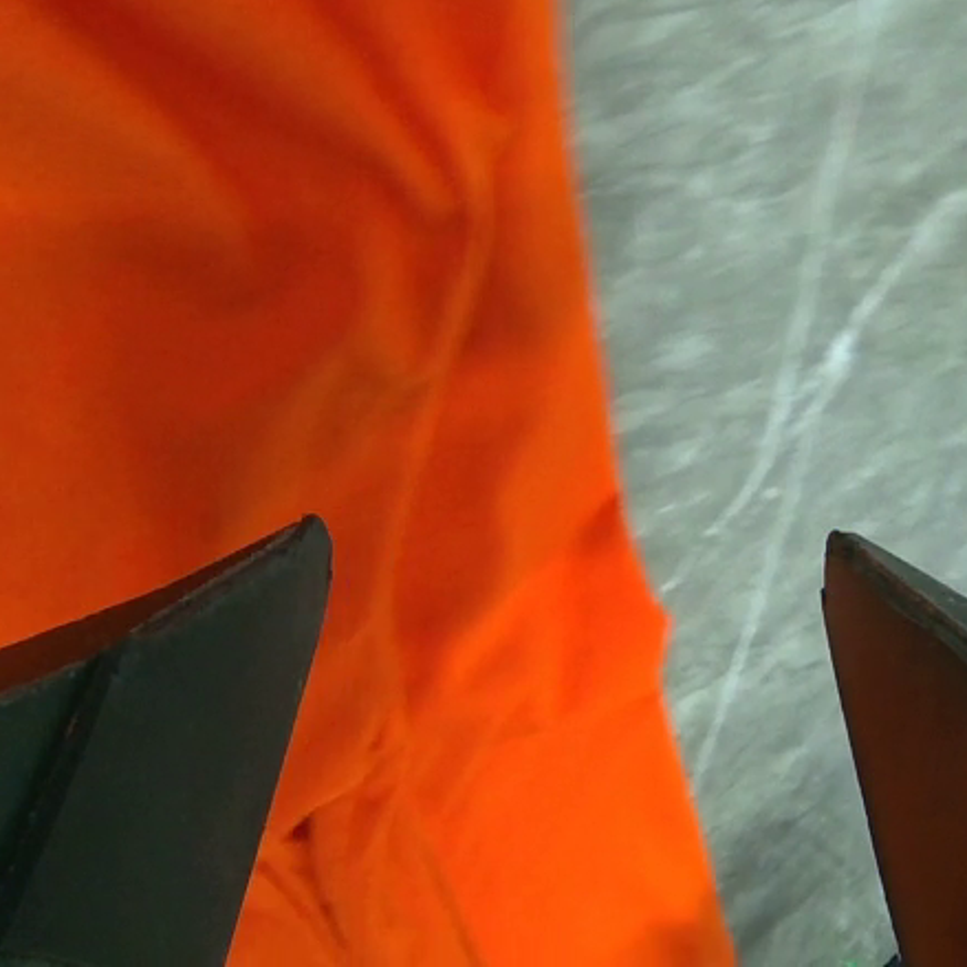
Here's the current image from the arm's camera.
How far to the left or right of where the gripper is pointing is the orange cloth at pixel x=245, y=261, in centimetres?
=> left: 6.5 centimetres
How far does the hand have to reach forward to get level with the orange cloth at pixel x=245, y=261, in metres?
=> about 0.051 metres
